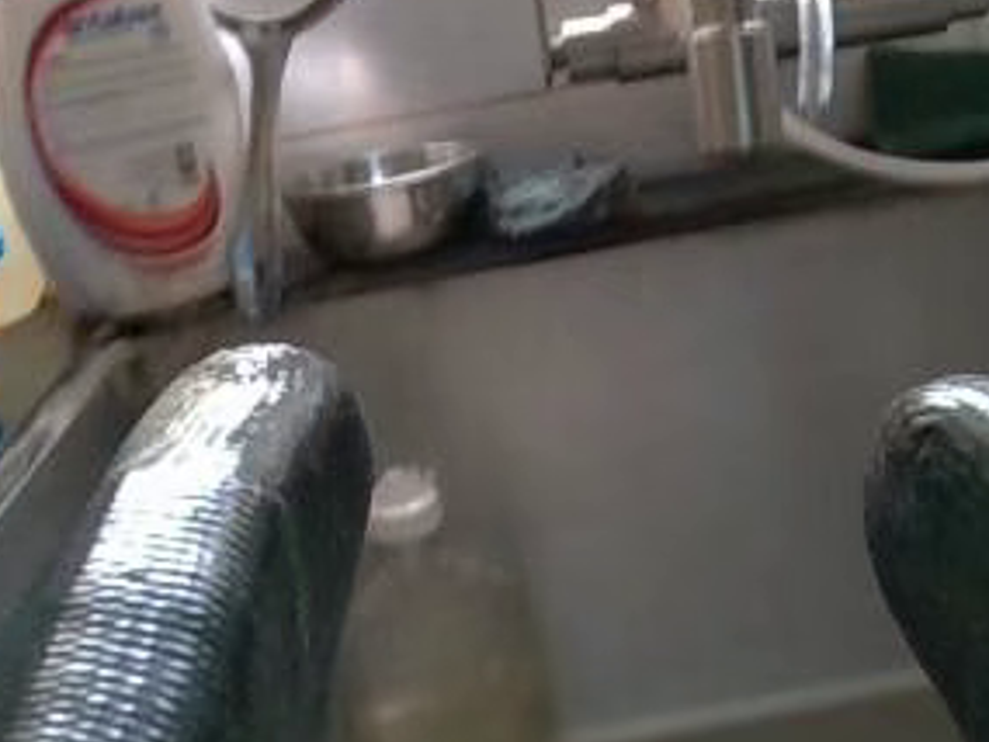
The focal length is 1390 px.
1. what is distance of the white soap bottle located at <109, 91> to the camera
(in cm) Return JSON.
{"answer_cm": 52.1}
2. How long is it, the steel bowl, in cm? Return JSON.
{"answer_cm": 7.5}
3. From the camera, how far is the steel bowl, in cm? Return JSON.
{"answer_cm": 54.3}
